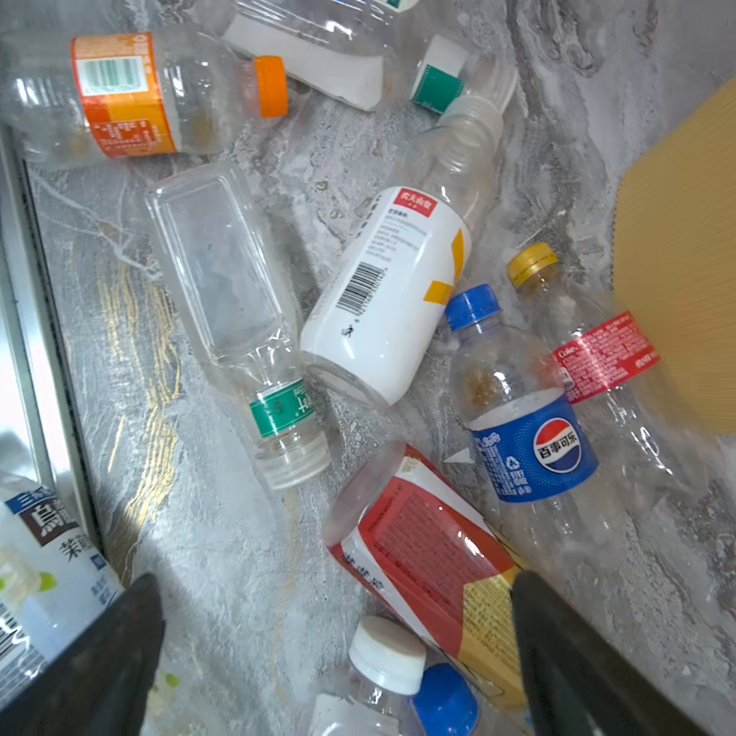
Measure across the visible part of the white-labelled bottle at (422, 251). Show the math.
Real size ≈ 6.0 cm
Edge pixels: (362, 223), (462, 269)
Size in the image = sqrt((462 - 362)^2 + (269 - 223)^2) = 110 px
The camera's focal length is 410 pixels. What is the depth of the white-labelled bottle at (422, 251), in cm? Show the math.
Depth = focal length * real size / size in the image = 410 * 6.0 / 110 = 22.4 cm
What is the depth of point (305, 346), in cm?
21.4
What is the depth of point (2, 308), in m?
0.249
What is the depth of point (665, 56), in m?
0.332
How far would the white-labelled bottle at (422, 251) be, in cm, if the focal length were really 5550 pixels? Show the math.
Depth = focal length * real size / size in the image = 5550 * 6.0 / 110 = 302.7 cm
